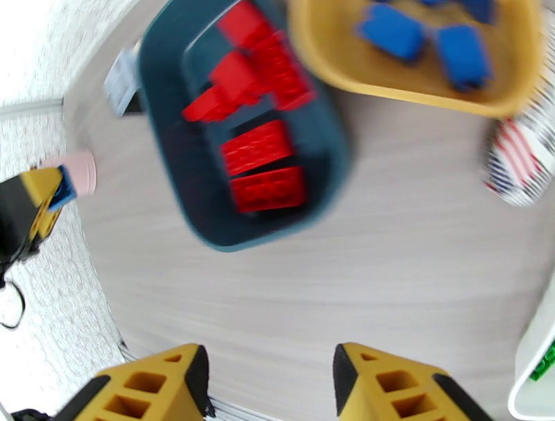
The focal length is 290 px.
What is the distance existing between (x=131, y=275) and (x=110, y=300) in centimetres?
20.6

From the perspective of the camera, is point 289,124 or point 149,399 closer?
point 149,399

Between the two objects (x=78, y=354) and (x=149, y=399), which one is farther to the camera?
(x=78, y=354)

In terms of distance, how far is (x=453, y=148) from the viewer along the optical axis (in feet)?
0.600

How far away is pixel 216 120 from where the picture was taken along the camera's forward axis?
28.8 centimetres

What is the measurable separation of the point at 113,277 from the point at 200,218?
1.431 feet

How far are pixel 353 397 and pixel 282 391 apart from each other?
346 mm

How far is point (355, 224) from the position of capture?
0.796 feet

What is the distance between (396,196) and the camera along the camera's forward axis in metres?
0.217

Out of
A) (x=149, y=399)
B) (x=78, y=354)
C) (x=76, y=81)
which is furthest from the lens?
(x=78, y=354)

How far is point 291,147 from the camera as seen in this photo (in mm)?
248

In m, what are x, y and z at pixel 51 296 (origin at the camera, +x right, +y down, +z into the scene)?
(-0.592, 0.221, 0.569)

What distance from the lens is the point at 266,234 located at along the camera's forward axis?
0.715ft

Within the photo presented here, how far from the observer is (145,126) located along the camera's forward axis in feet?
1.201

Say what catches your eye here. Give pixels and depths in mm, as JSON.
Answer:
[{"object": "yellow tub", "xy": [419, 73], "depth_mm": 178}, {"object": "teal tub", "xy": [170, 139], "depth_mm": 264}]

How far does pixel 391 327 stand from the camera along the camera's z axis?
0.244m

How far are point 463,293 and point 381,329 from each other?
8.8 cm

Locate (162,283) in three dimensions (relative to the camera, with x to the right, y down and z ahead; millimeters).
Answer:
(-179, 112, 435)
